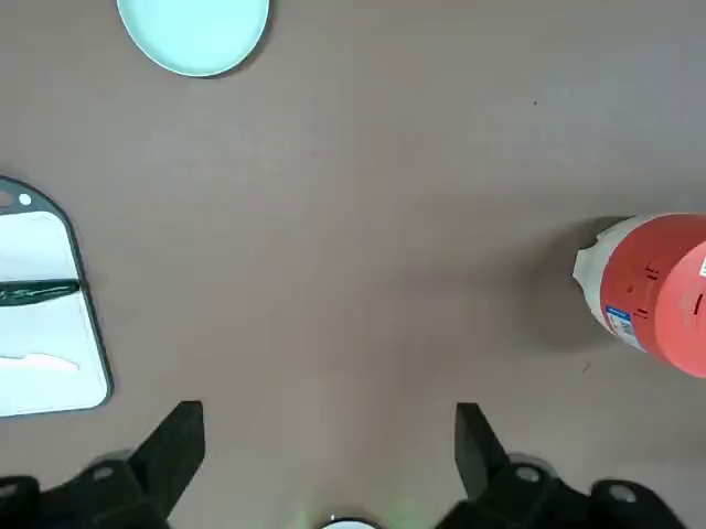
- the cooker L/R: right
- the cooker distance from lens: 17.7 inches
